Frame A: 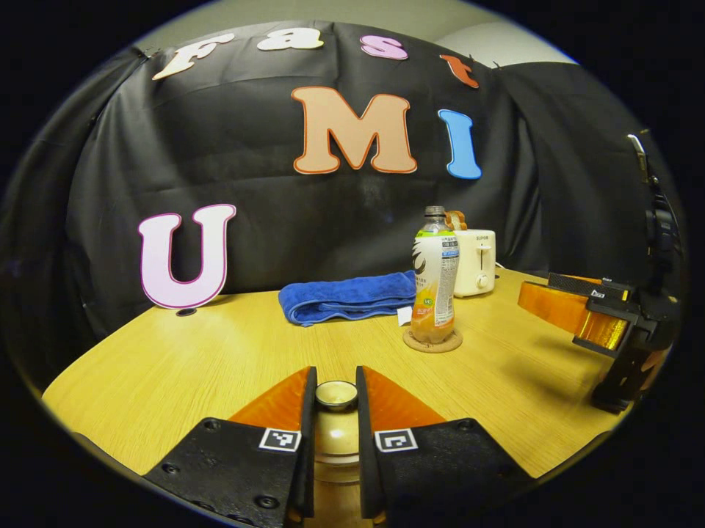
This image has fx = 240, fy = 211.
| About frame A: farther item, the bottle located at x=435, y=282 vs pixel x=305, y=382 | The bottle located at x=435, y=282. |
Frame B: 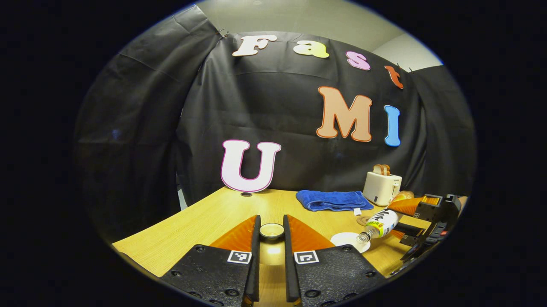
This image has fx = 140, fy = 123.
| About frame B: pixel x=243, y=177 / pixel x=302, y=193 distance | 32.5cm. |
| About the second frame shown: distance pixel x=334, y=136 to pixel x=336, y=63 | 55.9cm. |
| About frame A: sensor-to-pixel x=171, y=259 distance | 50.6cm. |
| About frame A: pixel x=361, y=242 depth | 64.5cm. |
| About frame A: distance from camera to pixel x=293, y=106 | 49.8cm. |
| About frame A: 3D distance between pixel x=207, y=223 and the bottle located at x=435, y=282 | 55.9cm. |
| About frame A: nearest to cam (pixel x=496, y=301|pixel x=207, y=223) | Pixel x=496, y=301. |
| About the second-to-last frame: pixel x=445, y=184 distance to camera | 63.8cm. |
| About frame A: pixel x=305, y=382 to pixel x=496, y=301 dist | 45.1cm. |
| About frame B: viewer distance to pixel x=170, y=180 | 57.6cm. |
